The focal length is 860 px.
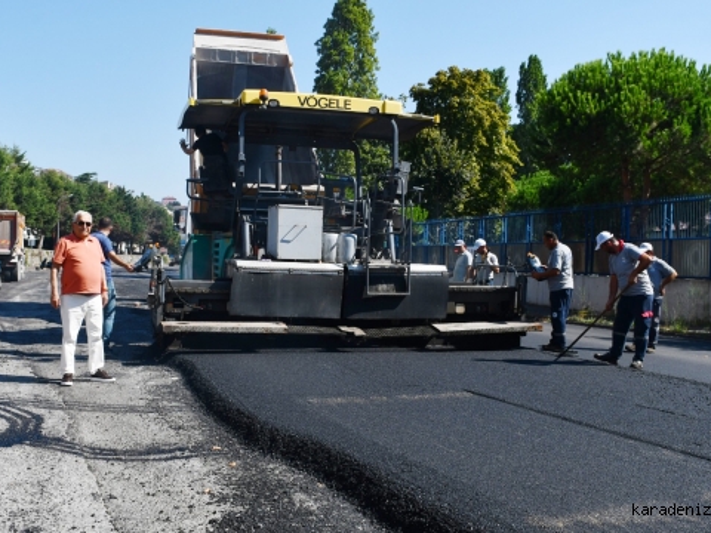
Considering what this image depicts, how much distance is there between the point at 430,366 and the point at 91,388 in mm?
3263

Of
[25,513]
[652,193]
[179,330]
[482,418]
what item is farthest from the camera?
[652,193]

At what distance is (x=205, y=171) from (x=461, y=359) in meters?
3.72

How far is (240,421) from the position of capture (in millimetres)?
5990

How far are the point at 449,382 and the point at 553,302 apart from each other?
10.9 feet

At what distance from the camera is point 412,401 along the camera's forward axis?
263 inches

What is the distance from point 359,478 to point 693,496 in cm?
168

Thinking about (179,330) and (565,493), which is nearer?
(565,493)

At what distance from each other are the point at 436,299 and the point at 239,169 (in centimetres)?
264

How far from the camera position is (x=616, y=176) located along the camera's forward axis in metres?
31.5

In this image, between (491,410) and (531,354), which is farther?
(531,354)

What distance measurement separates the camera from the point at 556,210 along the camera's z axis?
2182 cm

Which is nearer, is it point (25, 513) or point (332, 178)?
point (25, 513)

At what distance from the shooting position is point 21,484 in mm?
4594

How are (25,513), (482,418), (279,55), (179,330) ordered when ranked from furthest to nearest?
1. (279,55)
2. (179,330)
3. (482,418)
4. (25,513)

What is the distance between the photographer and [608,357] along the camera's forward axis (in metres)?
9.26

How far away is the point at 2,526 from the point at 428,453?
2324 mm

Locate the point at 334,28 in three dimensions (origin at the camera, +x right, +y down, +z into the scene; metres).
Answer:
(-1.12, -12.36, 44.55)

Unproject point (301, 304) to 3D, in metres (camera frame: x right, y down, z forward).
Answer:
(-0.58, 0.40, 9.11)

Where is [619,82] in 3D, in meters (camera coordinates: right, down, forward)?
(8.92, -6.23, 29.18)

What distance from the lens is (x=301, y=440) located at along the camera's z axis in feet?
17.4

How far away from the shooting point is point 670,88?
28.7 meters

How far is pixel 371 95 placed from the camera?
45.1m
